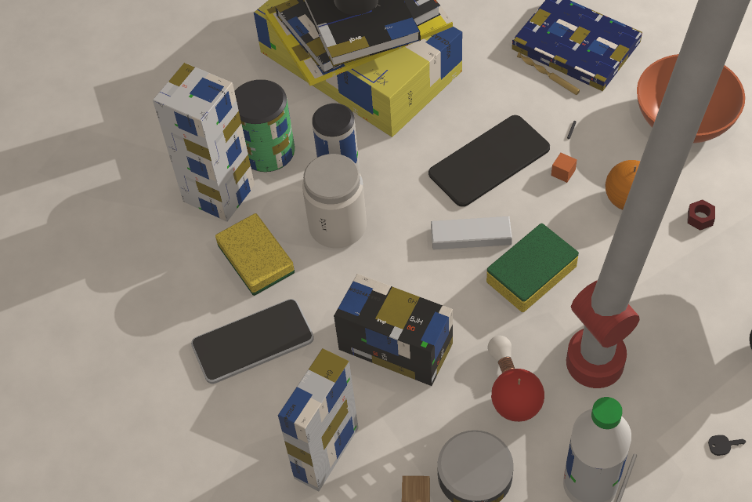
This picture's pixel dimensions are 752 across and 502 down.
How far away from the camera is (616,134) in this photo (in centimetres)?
169.6

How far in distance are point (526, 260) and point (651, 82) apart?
1.114 ft

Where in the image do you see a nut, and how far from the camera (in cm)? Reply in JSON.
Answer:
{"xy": [703, 209], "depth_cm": 161.2}

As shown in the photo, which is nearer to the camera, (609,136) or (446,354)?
(446,354)

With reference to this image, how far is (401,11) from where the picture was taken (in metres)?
1.665

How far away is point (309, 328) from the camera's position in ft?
5.063

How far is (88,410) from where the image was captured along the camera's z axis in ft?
4.936

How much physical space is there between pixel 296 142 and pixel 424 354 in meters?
0.416

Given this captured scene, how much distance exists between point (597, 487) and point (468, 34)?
73.2 centimetres

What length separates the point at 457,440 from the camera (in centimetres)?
142.2

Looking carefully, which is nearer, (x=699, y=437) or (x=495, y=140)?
(x=699, y=437)

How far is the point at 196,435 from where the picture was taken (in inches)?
58.25

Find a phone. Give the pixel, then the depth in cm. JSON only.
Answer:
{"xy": [489, 160], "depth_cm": 167.2}

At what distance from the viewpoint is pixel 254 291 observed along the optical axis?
1573 millimetres

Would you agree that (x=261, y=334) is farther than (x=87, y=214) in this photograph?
No

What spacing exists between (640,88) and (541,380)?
17.39 inches

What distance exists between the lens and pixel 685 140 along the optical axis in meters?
1.157

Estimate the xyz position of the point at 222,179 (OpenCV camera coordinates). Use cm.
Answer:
(-19.4, -9.0, 158.3)

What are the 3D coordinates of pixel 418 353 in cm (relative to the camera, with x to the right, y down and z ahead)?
(4.9, 11.8, 144.5)
